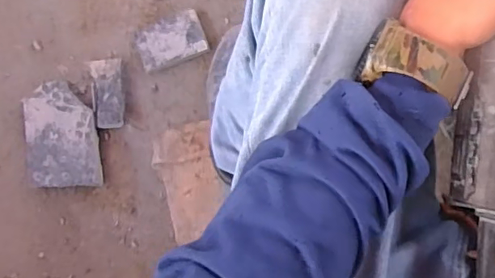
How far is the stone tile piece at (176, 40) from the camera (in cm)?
87.2
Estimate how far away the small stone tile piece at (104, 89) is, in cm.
86.5
